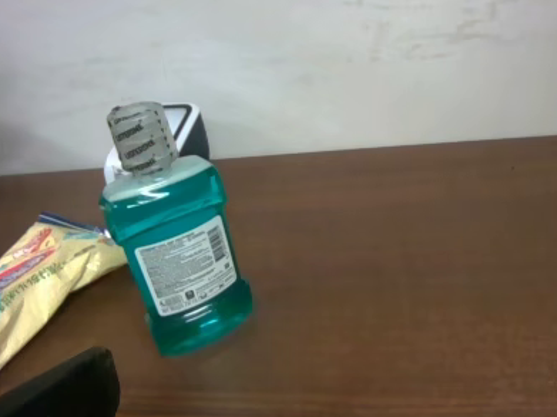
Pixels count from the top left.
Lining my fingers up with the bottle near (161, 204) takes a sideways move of 10.8 cm left.
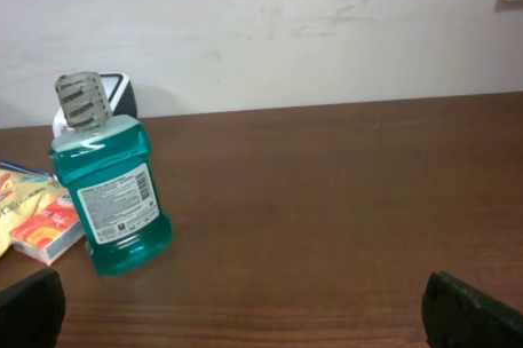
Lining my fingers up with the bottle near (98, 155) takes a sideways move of 10.9 cm left.
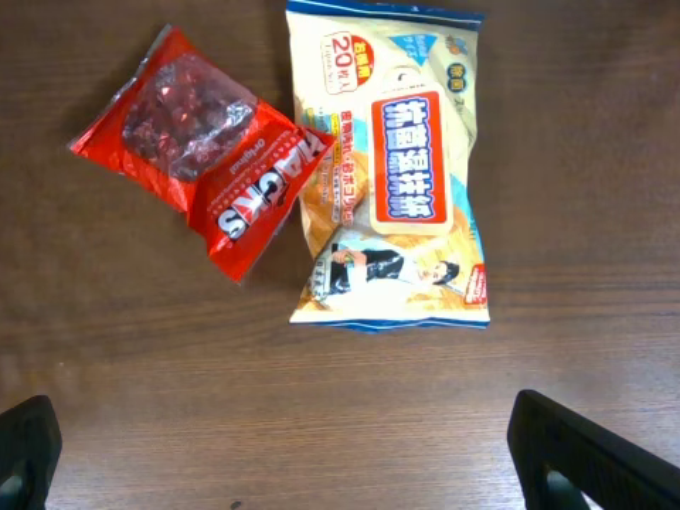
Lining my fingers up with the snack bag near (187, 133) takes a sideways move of 6.4 cm left.
